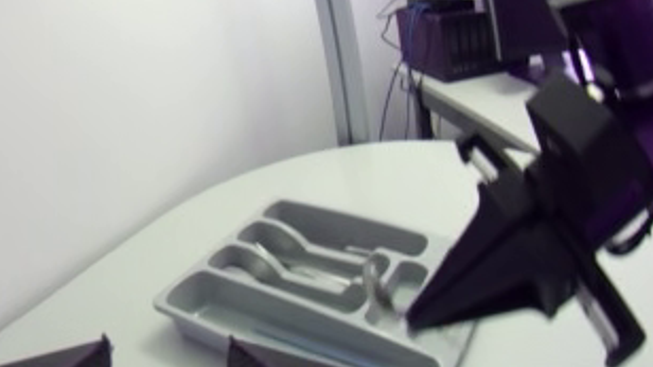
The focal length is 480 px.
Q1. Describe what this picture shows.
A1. A black robot gripper reaches toward a gray cutlery tray holding some utensils on a white table, with electronic equipment and cables in the background.

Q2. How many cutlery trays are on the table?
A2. There is one cutlery tray on the table.

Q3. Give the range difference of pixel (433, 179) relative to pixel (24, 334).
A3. 30.9cm.

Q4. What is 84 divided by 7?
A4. It is 12.

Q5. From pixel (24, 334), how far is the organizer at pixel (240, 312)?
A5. 33.1cm.

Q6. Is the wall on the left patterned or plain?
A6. The wall on the left is plain, with no visible pattern.

